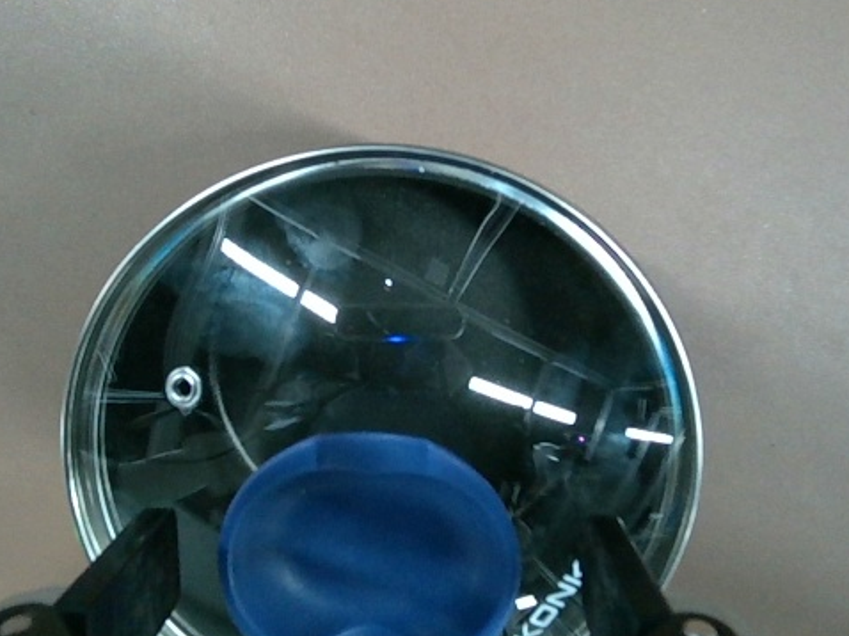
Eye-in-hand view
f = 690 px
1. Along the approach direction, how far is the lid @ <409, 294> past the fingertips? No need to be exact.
8 centimeters
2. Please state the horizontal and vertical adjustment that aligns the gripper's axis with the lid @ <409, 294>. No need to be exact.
0 centimeters right and 6 centimeters up
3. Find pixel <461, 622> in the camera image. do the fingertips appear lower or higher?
higher
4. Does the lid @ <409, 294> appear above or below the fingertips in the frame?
above
